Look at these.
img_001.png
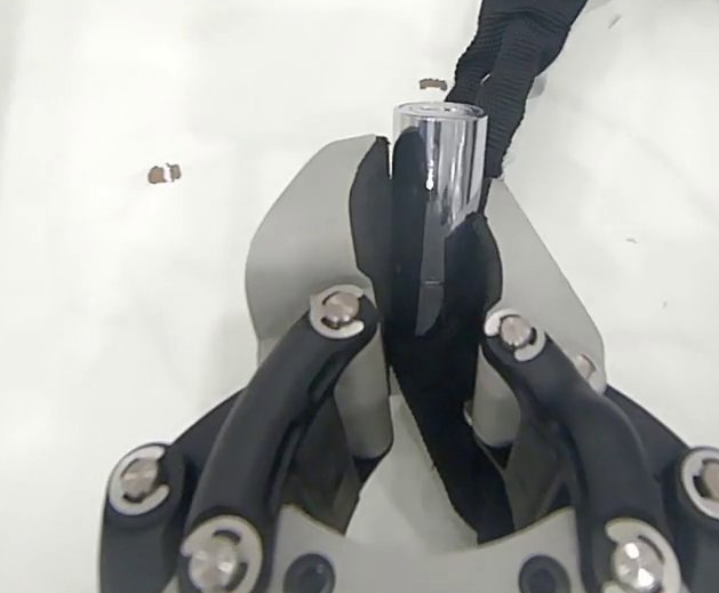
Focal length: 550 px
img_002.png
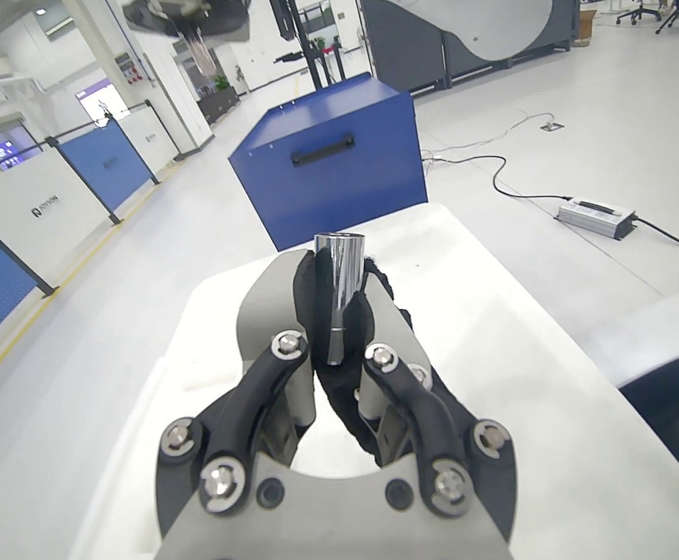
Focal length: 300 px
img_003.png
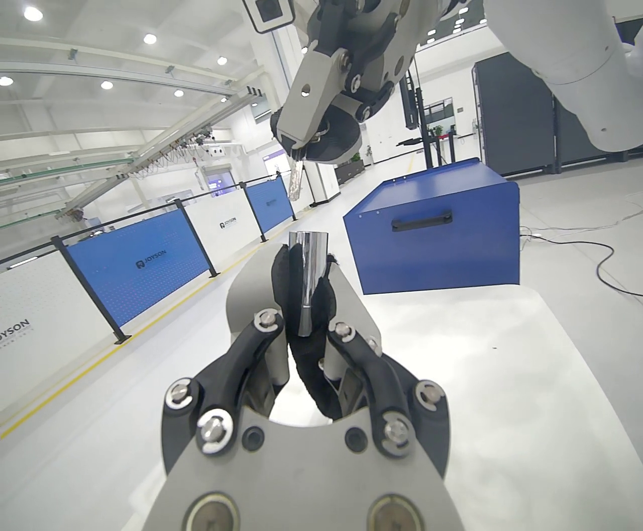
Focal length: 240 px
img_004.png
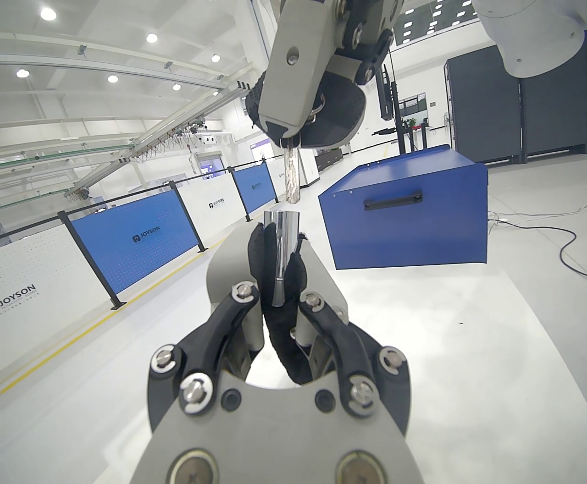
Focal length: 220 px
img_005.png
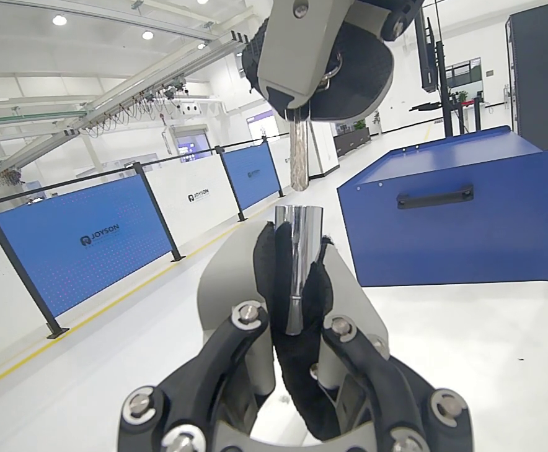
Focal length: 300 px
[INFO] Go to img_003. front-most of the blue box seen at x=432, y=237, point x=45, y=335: The blue box seen at x=432, y=237.
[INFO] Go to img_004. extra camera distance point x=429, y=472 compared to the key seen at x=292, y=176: 91 mm.
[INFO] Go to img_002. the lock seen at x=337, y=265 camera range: 116 mm.
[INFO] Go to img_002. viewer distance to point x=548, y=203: 1505 mm.
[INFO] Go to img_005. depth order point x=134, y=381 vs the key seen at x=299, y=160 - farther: Point x=134, y=381.
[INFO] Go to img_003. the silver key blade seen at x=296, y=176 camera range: 156 mm.
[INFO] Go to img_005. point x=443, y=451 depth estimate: 56 mm.
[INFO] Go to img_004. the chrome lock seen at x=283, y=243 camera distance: 115 mm.
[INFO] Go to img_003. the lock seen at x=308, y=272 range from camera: 116 mm.
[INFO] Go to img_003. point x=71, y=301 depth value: 2348 mm.
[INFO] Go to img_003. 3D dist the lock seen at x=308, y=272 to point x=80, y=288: 3309 mm.
